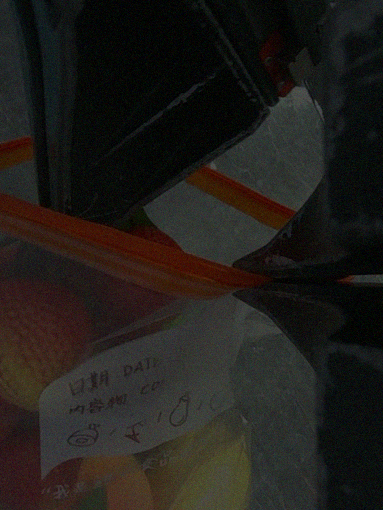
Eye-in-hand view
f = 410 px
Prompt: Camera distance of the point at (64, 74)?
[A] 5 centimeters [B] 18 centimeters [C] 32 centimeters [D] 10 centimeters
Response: [D]

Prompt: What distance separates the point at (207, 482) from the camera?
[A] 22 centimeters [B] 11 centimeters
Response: [A]

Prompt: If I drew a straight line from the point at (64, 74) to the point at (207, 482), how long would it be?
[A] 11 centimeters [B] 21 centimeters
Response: [B]

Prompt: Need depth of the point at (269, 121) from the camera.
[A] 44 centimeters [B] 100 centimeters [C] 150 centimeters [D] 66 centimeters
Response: [A]

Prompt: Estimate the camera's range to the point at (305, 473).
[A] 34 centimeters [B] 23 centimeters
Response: [A]

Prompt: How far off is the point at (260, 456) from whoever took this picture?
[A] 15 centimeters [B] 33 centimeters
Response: [B]

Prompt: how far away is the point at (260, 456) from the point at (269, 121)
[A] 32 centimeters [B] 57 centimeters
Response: [A]

